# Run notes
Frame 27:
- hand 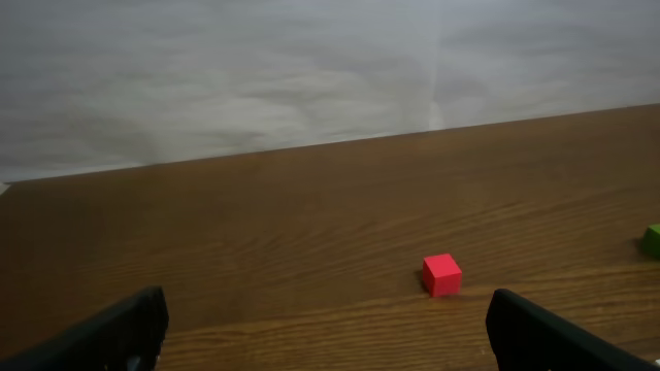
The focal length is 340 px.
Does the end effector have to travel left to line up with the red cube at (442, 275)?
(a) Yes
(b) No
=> b
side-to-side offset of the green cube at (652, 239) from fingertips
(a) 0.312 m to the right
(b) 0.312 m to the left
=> a
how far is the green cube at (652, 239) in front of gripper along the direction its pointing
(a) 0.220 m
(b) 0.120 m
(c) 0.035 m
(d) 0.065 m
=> a
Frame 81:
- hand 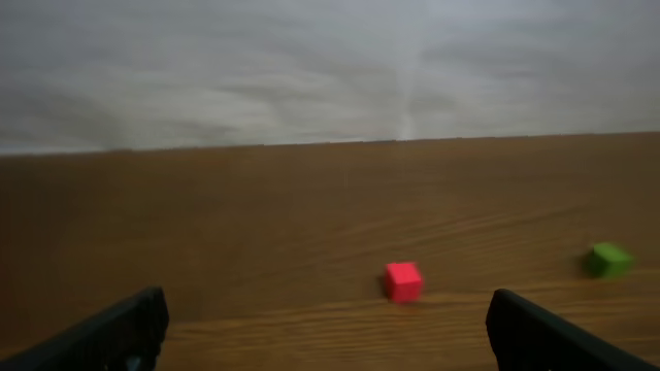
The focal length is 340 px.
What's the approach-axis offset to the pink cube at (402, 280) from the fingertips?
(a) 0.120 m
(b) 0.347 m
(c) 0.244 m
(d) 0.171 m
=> d
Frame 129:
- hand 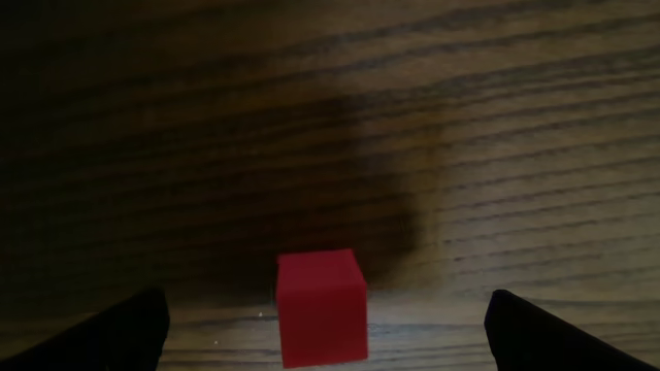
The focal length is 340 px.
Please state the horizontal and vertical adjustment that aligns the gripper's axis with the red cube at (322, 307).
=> 0.000 m to the left, then 0.003 m up.
